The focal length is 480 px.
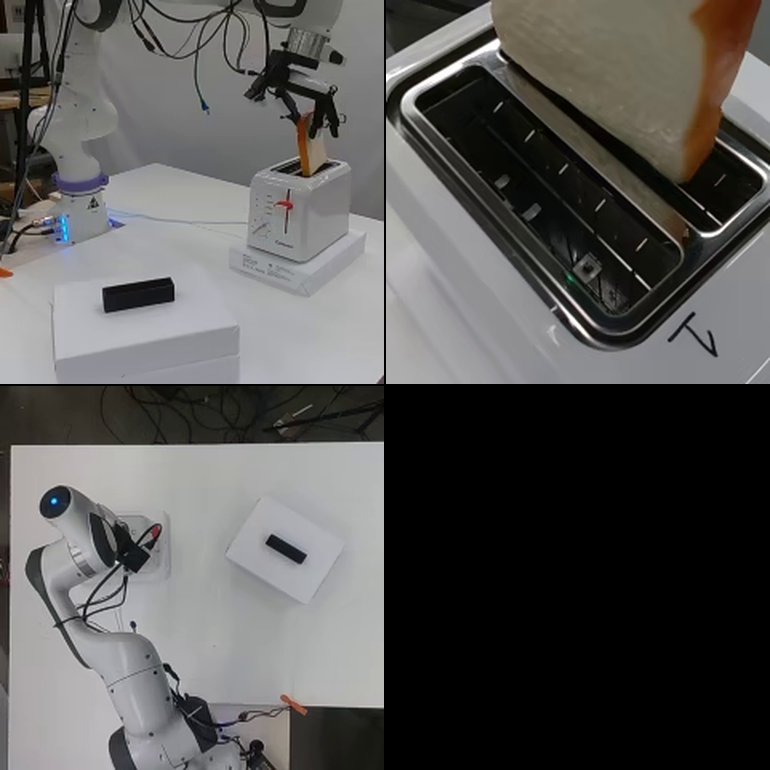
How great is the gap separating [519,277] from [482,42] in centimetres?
12.0

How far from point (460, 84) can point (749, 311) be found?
6.23 inches

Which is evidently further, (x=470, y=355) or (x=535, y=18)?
(x=470, y=355)

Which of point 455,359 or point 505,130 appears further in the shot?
point 455,359

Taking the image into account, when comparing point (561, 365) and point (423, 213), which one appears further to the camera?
point (423, 213)

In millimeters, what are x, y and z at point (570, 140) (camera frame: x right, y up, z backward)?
(-3, 22, -208)

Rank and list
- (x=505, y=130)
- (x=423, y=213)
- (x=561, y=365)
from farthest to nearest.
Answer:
(x=505, y=130)
(x=423, y=213)
(x=561, y=365)

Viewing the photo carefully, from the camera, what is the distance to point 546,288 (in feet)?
0.560

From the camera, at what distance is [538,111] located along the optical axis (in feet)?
0.712

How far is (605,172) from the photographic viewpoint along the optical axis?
197mm

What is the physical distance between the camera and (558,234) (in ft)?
0.826

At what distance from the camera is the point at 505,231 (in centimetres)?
18.4

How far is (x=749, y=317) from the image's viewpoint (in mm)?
163

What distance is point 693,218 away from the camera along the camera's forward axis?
0.185 metres

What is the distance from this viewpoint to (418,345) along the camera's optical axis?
0.383 m

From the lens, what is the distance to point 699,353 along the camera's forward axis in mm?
158

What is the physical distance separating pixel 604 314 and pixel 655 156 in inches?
2.79

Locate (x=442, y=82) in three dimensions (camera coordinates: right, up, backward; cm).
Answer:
(-6.1, 5.0, -22.3)

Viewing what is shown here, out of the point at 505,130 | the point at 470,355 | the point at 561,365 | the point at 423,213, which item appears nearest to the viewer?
the point at 561,365

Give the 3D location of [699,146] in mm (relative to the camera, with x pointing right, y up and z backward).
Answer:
(48, 18, -194)

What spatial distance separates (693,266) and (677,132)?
0.172ft

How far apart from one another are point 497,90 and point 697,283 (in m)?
0.128

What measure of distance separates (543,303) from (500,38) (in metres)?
0.126
